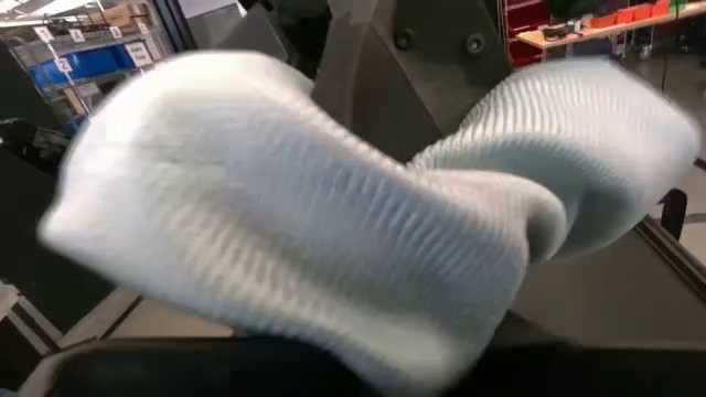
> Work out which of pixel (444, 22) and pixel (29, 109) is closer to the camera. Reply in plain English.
Measured from the camera, the closer of pixel (444, 22) and pixel (29, 109) is pixel (444, 22).
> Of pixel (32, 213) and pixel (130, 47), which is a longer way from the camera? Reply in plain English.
Comparing pixel (32, 213) with pixel (130, 47), the object at greater depth is pixel (130, 47).
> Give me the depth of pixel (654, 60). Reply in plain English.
In camera coordinates, pixel (654, 60) has a depth of 3.69 m.
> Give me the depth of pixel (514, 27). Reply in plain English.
The z-distance from the camera to pixel (514, 27) is 3.53 m.
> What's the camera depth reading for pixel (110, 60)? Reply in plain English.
The image puts pixel (110, 60) at a depth of 3.24 m.
